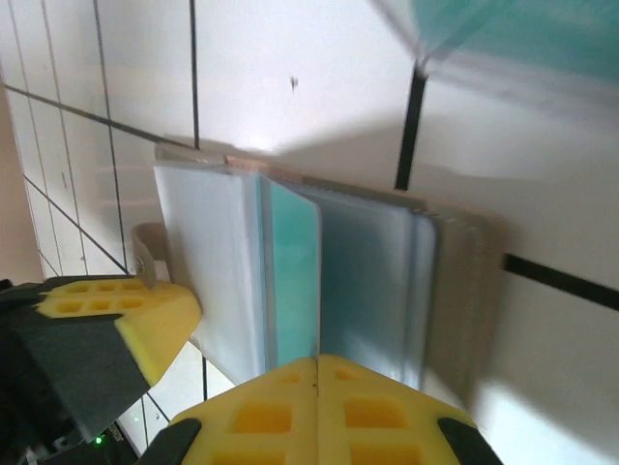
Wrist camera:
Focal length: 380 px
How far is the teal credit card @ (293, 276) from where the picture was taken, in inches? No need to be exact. 5 in
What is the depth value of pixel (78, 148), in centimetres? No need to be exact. 28 cm
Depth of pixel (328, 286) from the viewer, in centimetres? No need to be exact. 11 cm
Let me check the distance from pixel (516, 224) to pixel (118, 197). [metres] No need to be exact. 0.23 m
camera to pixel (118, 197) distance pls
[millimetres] 242 mm
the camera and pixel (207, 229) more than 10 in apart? no
